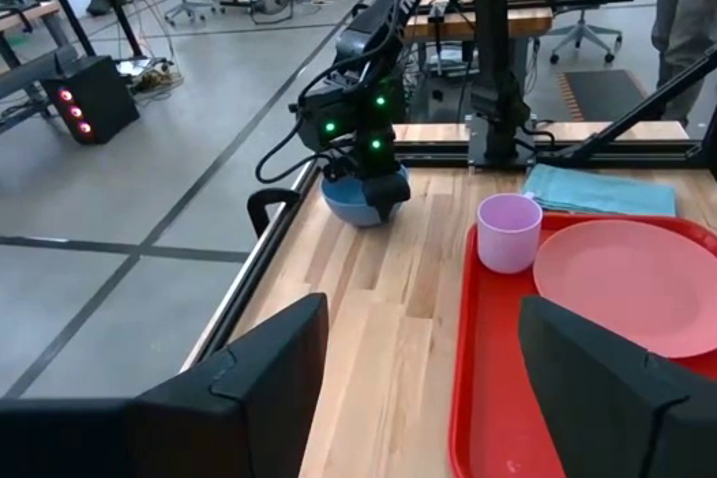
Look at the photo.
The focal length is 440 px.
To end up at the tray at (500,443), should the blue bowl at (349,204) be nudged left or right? right
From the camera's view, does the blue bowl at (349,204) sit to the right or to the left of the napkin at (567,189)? left
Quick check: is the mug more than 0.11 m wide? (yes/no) no
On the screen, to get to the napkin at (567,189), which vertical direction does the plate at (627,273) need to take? up
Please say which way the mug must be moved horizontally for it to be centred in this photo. left
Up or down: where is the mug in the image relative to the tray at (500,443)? up
